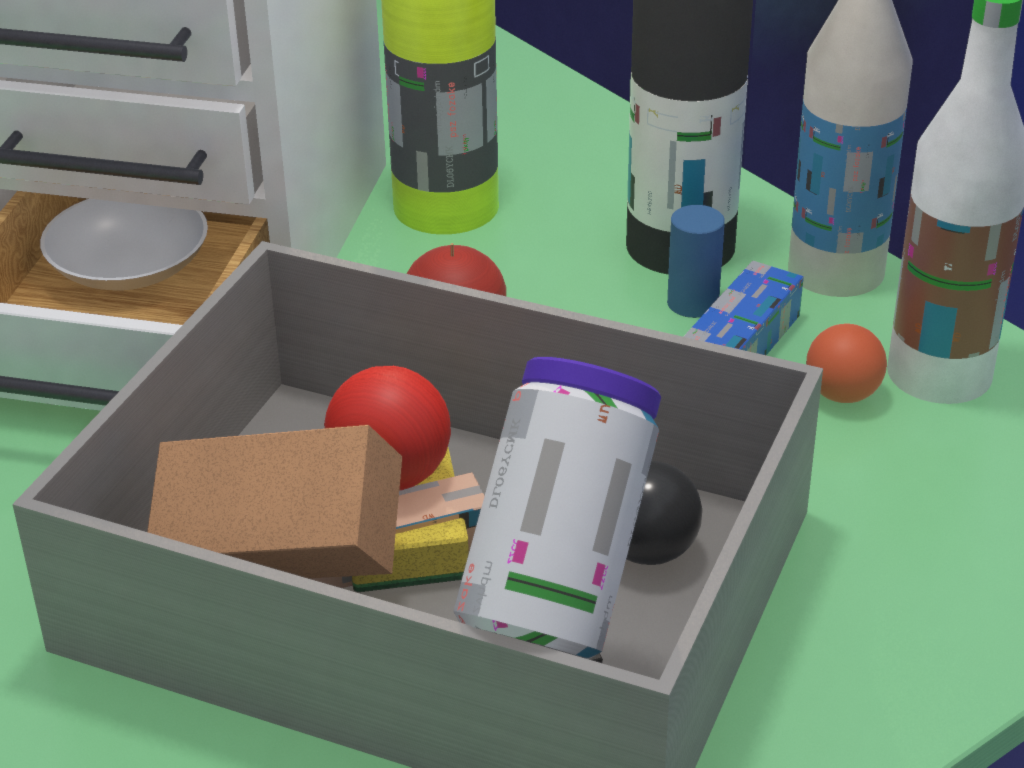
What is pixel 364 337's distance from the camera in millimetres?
1305

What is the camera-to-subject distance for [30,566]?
1111mm

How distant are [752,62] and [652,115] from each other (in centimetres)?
83.6

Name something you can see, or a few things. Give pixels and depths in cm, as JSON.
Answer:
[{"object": "ball", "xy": [848, 362], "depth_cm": 130.6}, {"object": "bottle", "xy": [962, 224], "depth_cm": 125.2}]

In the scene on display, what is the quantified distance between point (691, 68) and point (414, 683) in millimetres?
549

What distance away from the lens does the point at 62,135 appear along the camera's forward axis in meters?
1.352

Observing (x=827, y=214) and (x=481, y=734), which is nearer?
(x=481, y=734)

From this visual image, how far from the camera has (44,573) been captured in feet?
3.639

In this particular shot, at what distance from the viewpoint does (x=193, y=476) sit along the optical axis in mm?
1131

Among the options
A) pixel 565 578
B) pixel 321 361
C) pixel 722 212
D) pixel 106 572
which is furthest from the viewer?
pixel 722 212

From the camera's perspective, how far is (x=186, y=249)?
4.793 feet

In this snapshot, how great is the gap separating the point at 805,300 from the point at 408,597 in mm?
440

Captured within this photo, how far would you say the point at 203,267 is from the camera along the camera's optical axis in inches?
57.42

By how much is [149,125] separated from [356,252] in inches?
9.26

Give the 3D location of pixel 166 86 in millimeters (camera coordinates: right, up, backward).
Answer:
(-244, 210, -1321)

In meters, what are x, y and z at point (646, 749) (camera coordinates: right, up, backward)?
(0.071, -0.193, -0.989)

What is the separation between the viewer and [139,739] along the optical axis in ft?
3.600

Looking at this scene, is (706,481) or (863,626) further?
(706,481)
